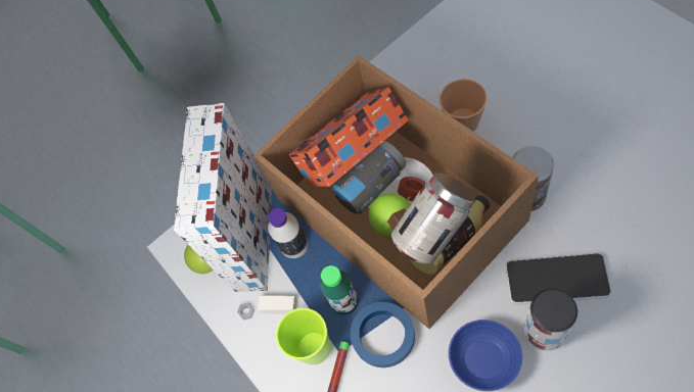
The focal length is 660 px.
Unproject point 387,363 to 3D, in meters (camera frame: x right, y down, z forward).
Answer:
(0.066, 0.273, 1.077)

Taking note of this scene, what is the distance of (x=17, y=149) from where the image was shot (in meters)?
2.643

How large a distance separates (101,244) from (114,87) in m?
0.705

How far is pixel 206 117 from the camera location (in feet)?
3.345

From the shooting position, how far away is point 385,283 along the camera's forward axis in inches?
43.05

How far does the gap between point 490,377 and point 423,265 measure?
0.204 m

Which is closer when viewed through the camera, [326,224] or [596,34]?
[326,224]

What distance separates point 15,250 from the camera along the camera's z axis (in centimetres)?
243.0

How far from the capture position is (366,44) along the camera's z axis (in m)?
2.587

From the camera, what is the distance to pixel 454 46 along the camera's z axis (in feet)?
4.474

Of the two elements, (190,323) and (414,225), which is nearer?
(414,225)

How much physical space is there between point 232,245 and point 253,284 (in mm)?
168

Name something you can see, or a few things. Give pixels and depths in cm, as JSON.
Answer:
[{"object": "jar", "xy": [432, 218], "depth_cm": 97.0}, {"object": "block", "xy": [276, 304], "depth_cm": 114.9}, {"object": "bottle", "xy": [338, 290], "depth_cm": 105.2}]

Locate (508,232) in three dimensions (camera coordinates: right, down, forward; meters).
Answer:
(0.265, 0.060, 1.107)

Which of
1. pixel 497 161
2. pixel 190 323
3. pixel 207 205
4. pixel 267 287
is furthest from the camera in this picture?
pixel 190 323

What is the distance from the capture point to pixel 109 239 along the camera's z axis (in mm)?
2386

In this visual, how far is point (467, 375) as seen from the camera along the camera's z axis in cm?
106.6

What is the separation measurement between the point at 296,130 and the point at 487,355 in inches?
19.41
